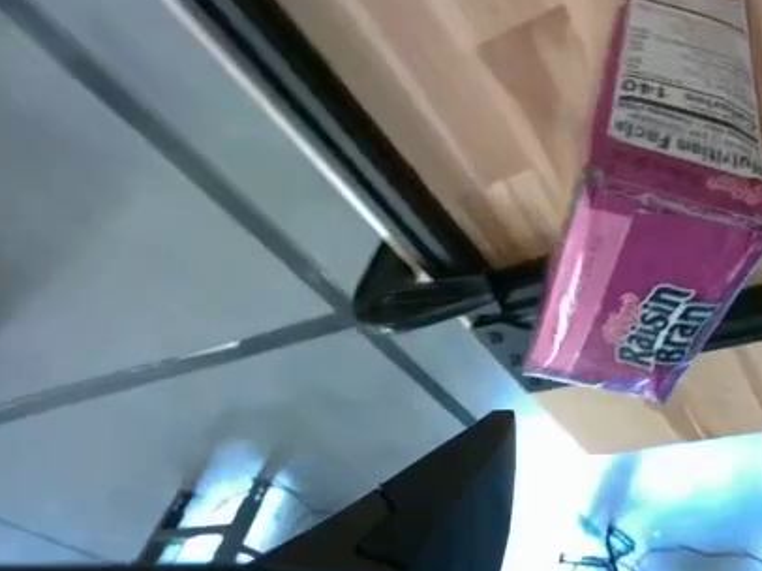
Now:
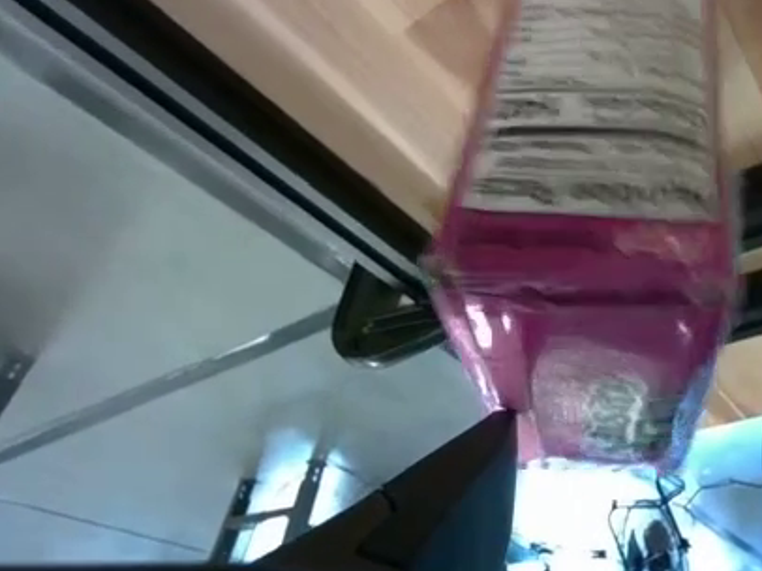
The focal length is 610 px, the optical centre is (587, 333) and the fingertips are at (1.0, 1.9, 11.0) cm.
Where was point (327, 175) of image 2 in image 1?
[384, 159]
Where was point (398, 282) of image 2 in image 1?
[423, 260]
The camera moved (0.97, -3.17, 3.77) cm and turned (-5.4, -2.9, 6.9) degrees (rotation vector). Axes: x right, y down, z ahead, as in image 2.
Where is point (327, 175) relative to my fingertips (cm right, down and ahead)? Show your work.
In image 1: (384, 159)
Lens distortion: small
With the camera's turn undone = (384, 159) rotated by (5.4, 2.9, -6.9) degrees = (389, 123)
Shift in x = 389 - 327 = 62 px
Pixels from centre = 389 - 587 = -198 px
Depth = (focal length × move right - pixels from centre × move ahead) / shift = (610 × 0.97 - (-198) × 3.77) / 62 = (591.7 - (-746.46)) / 62 = 1338.16 / 62 = 21.6 cm
Right of the camera = (x - centre x) × depth / focal length = (327 - 587) × 21.6 / 610 = -9.2 cm
Down from the camera = (y - centre y) × depth / focal length = (175 - 333) × 21.6 / 610 = -5.6 cm
From the fingertips = (right, down, depth) - fingertips = (-9.2, -5.6, 21.6) - (1.0, 1.9, 11.0) = (-10.2, -7.5, 10.6) cm
Would closing now pinch that exact spot? no
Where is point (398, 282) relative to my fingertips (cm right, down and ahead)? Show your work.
In image 1: (423, 260)
Lens distortion: small
With the camera's turn undone = (423, 260) rotated by (5.4, 2.9, -6.9) degrees = (443, 221)
Shift in y = 221 - 282 = -61 px
Pixels from centre = 221 - 333 = -112 px
Depth = (focal length × move down - pixels from centre × move ahead) / shift = (610 × (-3.17) - (-112) × 3.77) / (-61) = (-1933.7 - (-422.24)) / (-61) = -1511.46 / (-61) = 24.8 cm
Right of the camera = (x - centre x) × depth / focal length = (398 - 587) × 24.8 / 610 = -7.7 cm
Down from the camera = (y - centre y) × depth / focal length = (282 - 333) × 24.8 / 610 = -2.1 cm
From the fingertips = (right, down, depth) - fingertips = (-7.7, -2.1, 24.8) - (1.0, 1.9, 11.0) = (-8.7, -4.0, 13.8) cm
Would closing now pinch that exact spot? no
